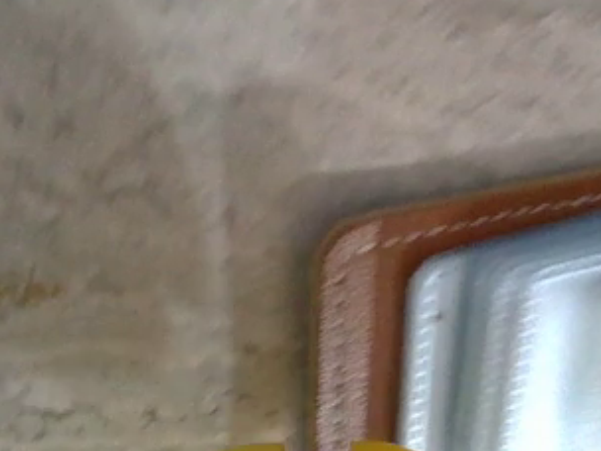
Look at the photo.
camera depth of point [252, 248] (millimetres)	88
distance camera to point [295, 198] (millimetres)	87
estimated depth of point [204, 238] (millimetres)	85
